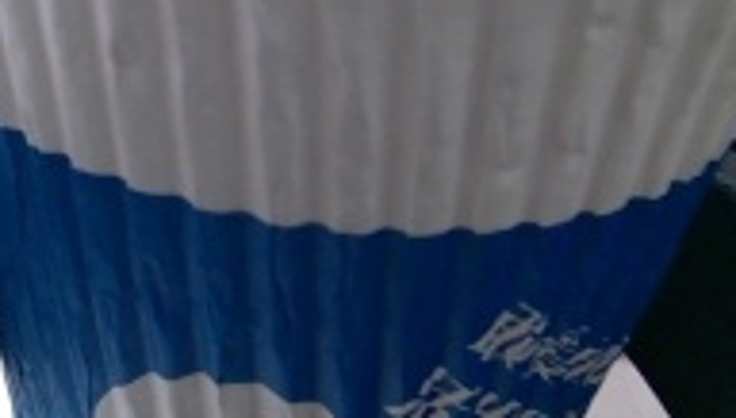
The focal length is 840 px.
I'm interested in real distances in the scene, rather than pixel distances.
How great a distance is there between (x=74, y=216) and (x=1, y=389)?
22.3cm

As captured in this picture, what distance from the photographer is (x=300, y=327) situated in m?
0.064

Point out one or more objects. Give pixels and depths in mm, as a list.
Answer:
- cup (358, 235): 59 mm

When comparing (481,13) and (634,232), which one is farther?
(634,232)

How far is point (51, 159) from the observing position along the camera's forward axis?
58 mm

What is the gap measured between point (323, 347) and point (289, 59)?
26 millimetres

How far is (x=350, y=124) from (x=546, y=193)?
0.015 m

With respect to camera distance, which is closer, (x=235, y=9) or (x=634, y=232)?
(x=235, y=9)

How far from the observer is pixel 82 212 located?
61mm

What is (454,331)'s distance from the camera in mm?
67

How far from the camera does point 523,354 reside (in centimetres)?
7.1

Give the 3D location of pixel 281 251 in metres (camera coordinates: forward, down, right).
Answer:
(0.060, 0.003, -0.006)

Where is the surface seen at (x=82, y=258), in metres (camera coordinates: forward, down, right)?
(0.064, 0.004, -0.023)

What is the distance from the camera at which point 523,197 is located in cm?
6.0

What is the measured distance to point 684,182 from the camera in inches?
2.72

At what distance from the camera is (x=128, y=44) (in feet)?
0.160
